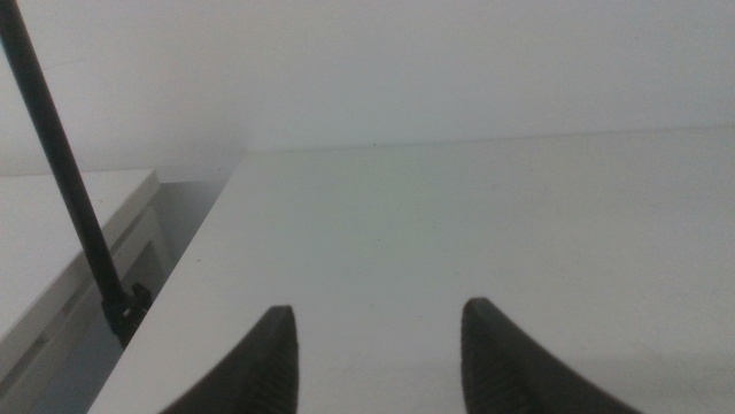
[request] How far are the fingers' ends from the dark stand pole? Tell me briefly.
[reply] The Euclidean distance from the gripper fingertips to the dark stand pole is 385 mm.
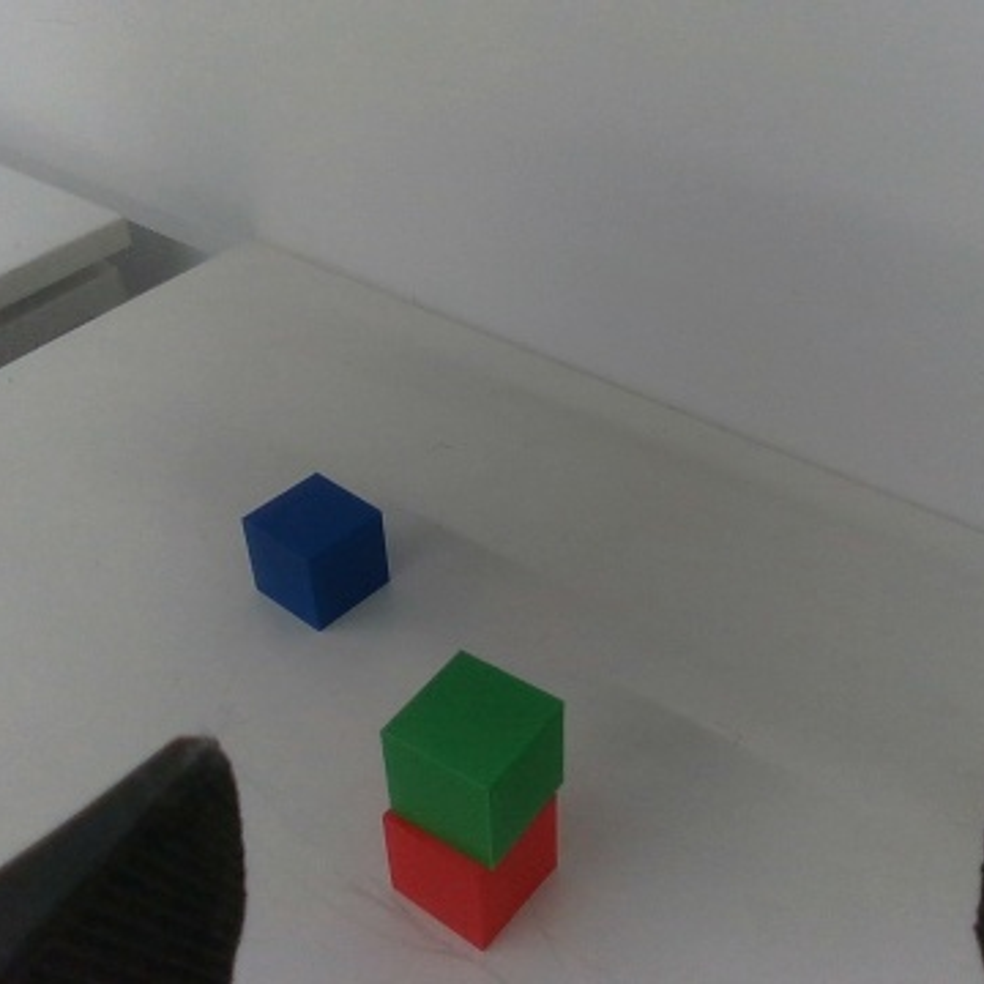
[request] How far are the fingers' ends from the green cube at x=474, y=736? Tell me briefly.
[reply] The Euclidean distance from the gripper fingertips to the green cube at x=474, y=736 is 336 mm.
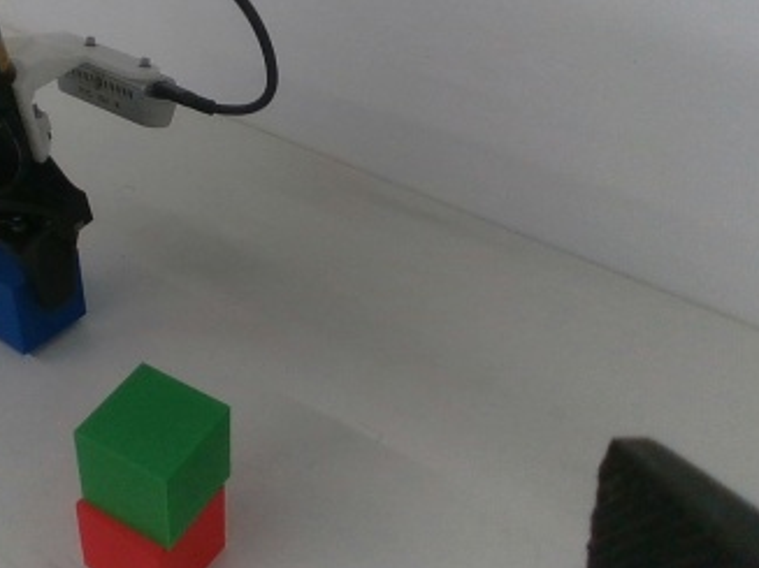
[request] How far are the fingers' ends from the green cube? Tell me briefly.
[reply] The Euclidean distance from the gripper fingertips to the green cube is 337 mm.
